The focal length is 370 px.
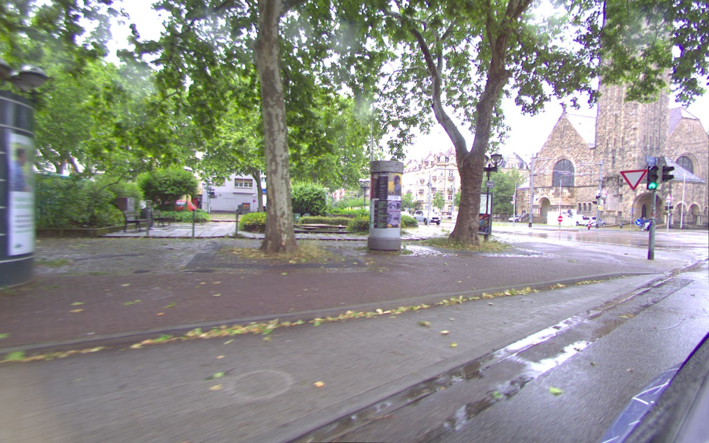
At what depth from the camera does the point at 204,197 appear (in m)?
69.7

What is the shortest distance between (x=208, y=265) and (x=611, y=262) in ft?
37.5

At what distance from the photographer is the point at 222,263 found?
8.19m

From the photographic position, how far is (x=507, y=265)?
924 centimetres

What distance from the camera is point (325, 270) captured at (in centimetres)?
793

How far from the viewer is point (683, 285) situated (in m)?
7.88

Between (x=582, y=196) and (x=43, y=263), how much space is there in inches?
2986

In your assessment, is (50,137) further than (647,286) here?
Yes

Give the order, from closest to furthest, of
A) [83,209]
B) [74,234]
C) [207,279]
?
[207,279], [74,234], [83,209]

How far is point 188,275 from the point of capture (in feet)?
22.4

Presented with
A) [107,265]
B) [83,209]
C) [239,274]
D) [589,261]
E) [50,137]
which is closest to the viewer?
[239,274]

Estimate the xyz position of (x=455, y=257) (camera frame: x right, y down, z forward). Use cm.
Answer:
(308, 114, 1067)

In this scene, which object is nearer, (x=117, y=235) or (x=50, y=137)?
(x=117, y=235)

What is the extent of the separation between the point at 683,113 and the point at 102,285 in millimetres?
84670

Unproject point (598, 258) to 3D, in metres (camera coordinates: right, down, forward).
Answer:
(8.12, 1.29, 11.97)

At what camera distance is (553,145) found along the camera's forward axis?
7252 cm

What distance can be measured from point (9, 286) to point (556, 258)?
501 inches

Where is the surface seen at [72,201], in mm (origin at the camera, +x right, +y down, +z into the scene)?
(-10962, -620, 14473)

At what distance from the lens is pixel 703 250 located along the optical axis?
16.4 m

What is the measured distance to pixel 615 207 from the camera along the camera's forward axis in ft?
196

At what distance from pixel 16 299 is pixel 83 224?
35.8 feet

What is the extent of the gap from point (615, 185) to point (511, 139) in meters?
50.8

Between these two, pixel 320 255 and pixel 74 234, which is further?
pixel 74 234
